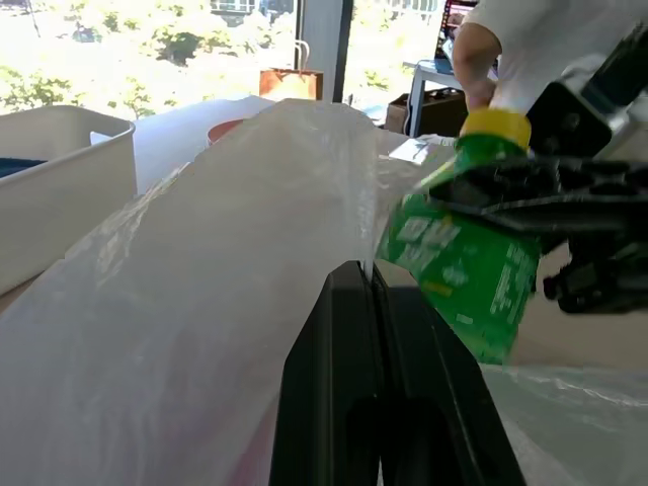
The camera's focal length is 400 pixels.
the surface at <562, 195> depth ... 12.8 cm
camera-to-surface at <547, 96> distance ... 18.1 cm
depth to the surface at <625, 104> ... 16.3 cm
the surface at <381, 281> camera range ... 8.0 cm
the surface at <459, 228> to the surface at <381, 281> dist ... 6.1 cm
